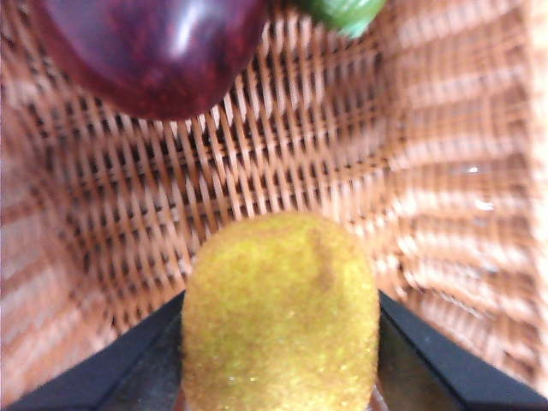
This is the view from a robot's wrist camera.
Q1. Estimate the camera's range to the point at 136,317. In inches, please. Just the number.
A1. 6.5

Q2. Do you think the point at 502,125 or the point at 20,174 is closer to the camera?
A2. point at 502,125

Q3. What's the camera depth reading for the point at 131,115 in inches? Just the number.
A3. 4.4

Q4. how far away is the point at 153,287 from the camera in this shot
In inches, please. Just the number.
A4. 6.4

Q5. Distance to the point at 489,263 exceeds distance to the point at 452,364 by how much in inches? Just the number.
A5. 2.3

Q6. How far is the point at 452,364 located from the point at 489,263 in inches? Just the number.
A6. 2.7

